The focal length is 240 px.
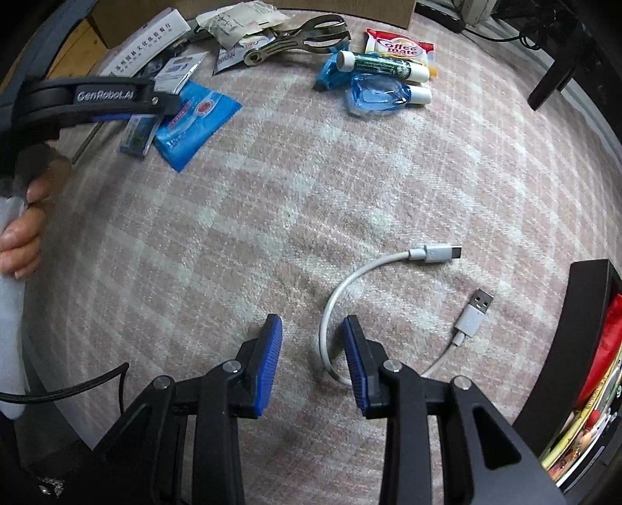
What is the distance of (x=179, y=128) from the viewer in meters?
0.17

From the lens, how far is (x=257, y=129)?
0.526ft

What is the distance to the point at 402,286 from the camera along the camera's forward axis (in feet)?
0.45

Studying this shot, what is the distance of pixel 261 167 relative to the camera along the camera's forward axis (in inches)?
6.13

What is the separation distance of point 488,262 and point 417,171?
3.13 inches

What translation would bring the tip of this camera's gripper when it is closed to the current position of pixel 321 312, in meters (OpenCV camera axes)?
(0.005, -0.005, 0.012)

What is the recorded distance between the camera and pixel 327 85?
0.498ft

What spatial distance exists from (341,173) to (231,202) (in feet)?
0.26

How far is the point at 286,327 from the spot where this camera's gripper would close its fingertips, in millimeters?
23

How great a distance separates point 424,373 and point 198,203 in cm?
19.7

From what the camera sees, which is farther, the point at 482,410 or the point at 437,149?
the point at 437,149

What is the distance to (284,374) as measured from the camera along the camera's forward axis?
14.3cm

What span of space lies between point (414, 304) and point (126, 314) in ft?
0.77

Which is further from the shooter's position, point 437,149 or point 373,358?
point 437,149

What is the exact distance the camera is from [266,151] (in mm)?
157

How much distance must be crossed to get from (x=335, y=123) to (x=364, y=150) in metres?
0.03

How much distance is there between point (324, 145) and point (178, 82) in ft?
0.57

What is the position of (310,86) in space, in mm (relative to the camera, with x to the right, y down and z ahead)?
(0, -141, 158)

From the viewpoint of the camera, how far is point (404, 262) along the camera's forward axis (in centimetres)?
13.6

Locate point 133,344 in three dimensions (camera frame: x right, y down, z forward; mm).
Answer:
(-159, 77, 162)

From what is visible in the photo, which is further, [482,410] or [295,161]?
[295,161]

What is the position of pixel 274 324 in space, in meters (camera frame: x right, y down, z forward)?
(-0.017, 0.032, 0.112)

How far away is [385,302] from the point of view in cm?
13.6

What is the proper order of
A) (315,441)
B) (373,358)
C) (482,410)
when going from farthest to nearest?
(315,441), (373,358), (482,410)

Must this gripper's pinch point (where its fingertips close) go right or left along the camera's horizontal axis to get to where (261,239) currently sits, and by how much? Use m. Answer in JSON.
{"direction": "left", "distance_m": 0.033}

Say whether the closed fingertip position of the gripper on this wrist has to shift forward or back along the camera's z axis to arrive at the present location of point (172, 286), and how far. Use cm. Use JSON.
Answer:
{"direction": "forward", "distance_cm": 3.0}

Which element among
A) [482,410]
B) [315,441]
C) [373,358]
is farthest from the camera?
[315,441]
